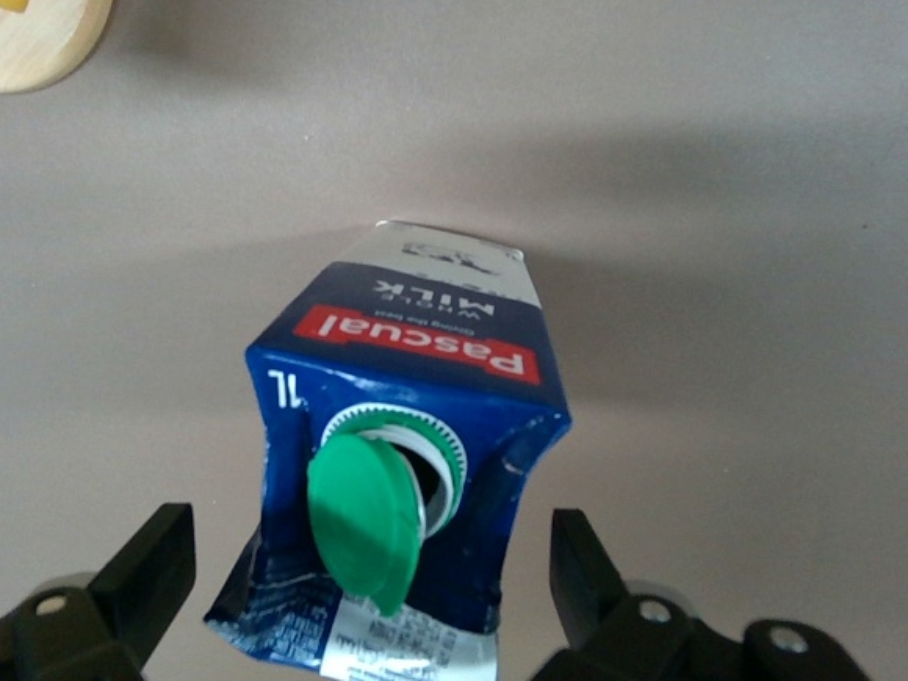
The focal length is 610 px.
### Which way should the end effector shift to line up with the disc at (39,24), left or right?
Left for the disc at (39,24).

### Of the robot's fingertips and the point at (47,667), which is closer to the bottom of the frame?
The point at (47,667) is nearer the bottom of the frame than the robot's fingertips.

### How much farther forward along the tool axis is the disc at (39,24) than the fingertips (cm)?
Estimated 13.9 centimetres.

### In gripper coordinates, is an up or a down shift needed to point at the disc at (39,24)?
Move the gripper up.

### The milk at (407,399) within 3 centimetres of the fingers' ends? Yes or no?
No.

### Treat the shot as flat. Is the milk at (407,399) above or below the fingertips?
The milk at (407,399) appears above the fingertips in the shot.

